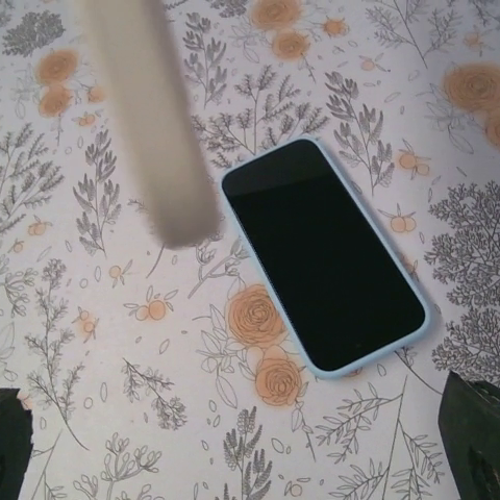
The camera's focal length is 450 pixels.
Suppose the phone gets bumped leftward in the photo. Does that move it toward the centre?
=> yes
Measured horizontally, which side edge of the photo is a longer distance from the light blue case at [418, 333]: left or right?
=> left
